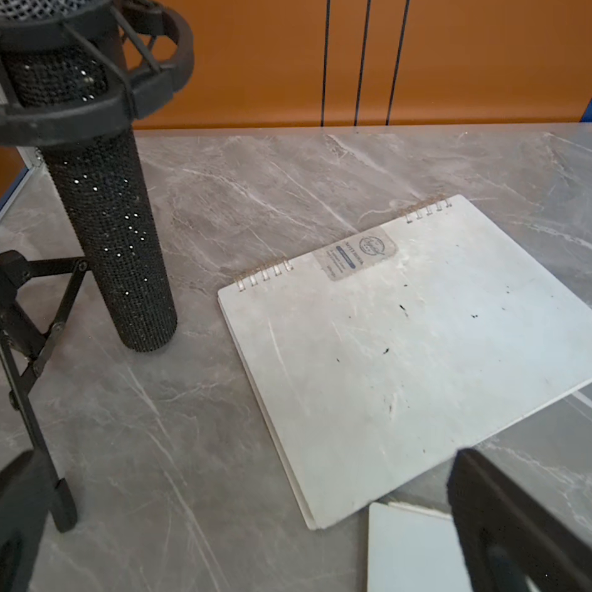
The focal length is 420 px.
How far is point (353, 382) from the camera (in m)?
0.249
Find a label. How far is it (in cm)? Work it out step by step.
Position in the image: (362, 249)
Edges: (322, 267), (390, 238)
Size in pixels = sqrt((390 - 322)**2 + (267 - 238)**2) = 74 px
Physical size ~ 5.9 cm
Depth = focal length * physical size / size in pixels = 420 * 5.9 / 74 = 33.5 cm
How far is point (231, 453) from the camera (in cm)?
23.5
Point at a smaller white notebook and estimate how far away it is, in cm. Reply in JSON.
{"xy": [412, 336], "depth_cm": 26.4}
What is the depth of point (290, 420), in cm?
24.0
